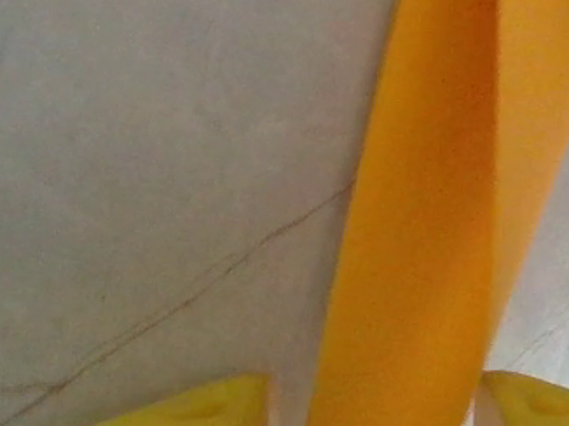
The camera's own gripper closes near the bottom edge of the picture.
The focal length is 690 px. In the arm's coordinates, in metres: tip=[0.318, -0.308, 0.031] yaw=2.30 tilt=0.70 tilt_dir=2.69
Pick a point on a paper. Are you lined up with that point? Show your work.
Paper: pixel (431, 252)
Going straight down, the gripper lands at: (337, 381)
Error right in the picture ≈ 0.016 m
Error up in the picture ≈ 0.016 m
Picture right, in the arm's axes = (cos(yaw), sin(yaw)) = (cos(2.30), sin(2.30)) = (-0.666, 0.746)
Picture up, in the arm's axes = (-sin(yaw), cos(yaw)) = (-0.746, -0.666)
Move = error right × picture right + error up × picture up = 0.016 × (-0.666, 0.746) + 0.016 × (-0.746, -0.666) = (-0.023, 0.001) m
Target = tip + move = (0.318, -0.308) + (-0.023, 0.001) = (0.295, -0.307) m
Distance to move = √((-0.023)² + 0.001²) = 0.023 m
Lined up (within 0.02 m)? 0.023 ≥ 0.02, so no
